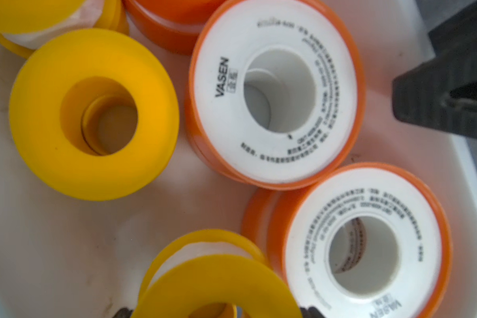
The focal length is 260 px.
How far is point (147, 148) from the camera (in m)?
0.100
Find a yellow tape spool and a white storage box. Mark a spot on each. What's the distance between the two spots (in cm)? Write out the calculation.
Yellow tape spool: at (93, 66), depth ≈ 9.6 cm
White storage box: at (51, 255), depth ≈ 9.7 cm
Difference in the image plane ≈ 6.7 cm
Depth difference = 9.7 − 9.6 = 0.1 cm
Distance = √(difference in the image plane² + depth difference²) = √(6.7² + 0.1²) = 6.7 cm
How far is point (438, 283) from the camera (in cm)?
11.1
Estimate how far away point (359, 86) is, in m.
0.109
